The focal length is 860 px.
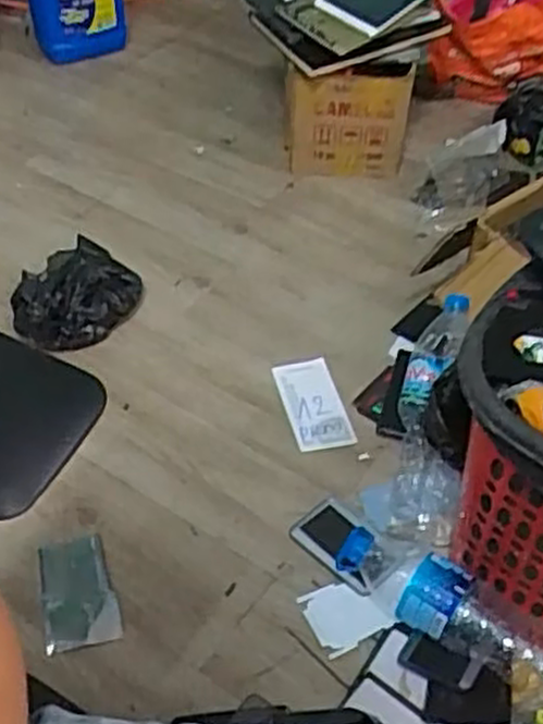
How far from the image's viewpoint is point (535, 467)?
750mm

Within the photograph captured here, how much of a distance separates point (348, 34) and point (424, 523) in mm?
839

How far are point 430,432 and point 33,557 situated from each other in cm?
52.9

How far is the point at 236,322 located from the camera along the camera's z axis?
1335mm

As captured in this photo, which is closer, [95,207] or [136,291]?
[136,291]

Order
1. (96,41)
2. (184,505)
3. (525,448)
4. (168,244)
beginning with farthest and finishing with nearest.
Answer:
(96,41), (168,244), (184,505), (525,448)

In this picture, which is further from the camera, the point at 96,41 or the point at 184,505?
the point at 96,41

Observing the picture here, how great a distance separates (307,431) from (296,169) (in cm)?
57.3

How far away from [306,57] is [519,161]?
0.440m

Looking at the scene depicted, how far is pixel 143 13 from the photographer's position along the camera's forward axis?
2.134m

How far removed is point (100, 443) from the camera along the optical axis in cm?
115.6

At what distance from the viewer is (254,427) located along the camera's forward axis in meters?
1.196

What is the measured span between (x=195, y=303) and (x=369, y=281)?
0.278 meters

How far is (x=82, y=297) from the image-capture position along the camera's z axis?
1298 mm

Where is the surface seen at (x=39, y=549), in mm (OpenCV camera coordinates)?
(-298, 240, 1086)

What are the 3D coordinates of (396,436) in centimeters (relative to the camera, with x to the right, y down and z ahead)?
(16.7, 10.0, 115.4)

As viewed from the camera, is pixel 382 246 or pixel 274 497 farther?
pixel 382 246

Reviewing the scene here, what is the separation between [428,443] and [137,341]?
0.488m

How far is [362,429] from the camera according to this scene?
1195 millimetres

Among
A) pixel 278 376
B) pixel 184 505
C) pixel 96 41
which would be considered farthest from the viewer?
pixel 96 41

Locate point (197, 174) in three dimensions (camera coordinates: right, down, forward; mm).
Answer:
(-133, -331, 1580)

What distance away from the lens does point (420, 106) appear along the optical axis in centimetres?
167.8

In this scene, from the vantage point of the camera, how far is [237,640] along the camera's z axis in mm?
980
